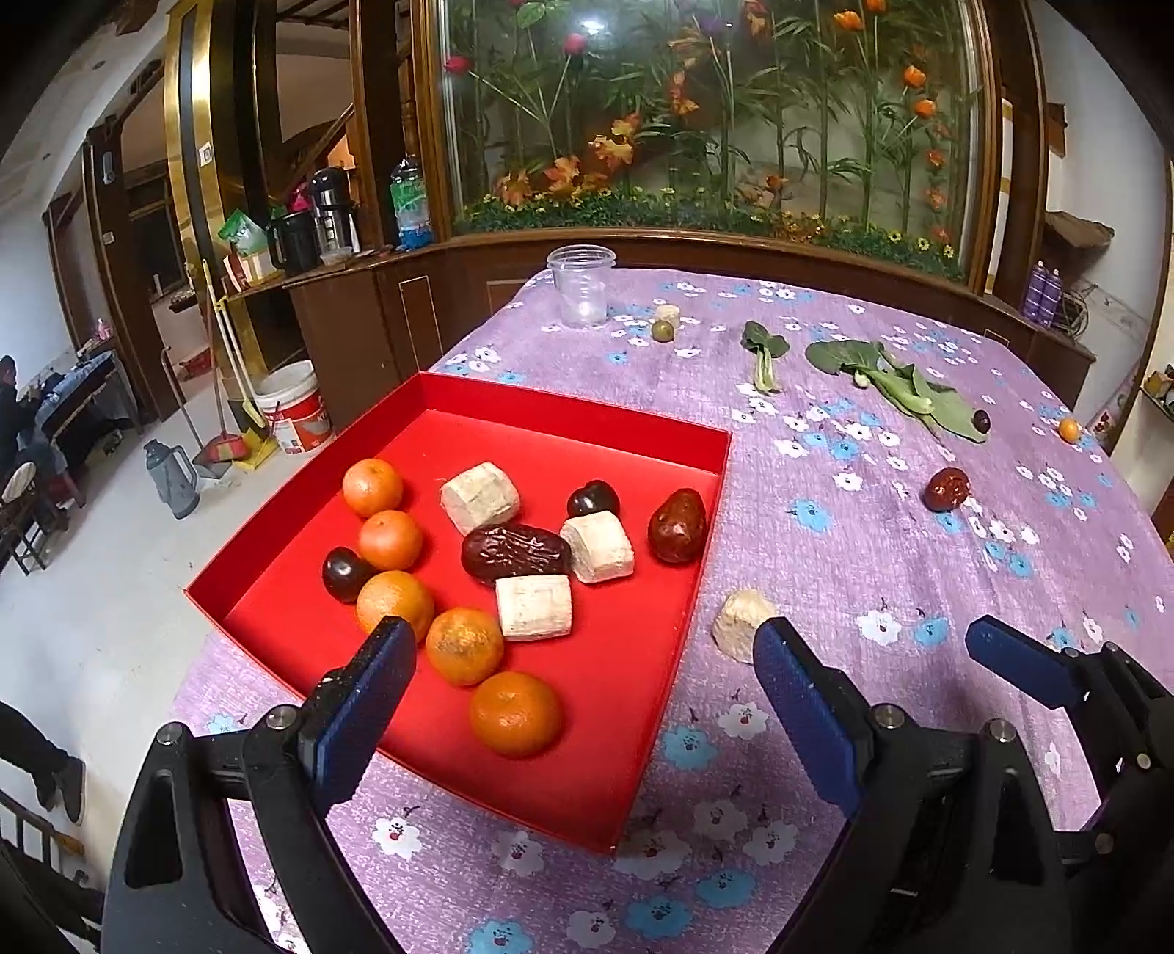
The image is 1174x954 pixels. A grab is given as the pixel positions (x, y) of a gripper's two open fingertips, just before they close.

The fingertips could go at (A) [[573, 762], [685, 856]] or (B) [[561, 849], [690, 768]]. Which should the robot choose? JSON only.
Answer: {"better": "A", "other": "finger_hits_object"}

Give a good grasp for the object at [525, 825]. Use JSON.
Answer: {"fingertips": [[605, 732], [683, 806]]}

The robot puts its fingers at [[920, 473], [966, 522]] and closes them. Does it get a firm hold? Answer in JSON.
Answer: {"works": true}

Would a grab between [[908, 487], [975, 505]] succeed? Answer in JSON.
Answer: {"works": true}

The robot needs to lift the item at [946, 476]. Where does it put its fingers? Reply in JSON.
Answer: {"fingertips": [[925, 476], [961, 519]]}

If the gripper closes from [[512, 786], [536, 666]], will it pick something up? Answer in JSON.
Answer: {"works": true}

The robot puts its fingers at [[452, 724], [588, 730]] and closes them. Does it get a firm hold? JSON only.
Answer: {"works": true}

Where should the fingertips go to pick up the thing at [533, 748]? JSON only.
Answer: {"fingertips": [[450, 743], [586, 700]]}

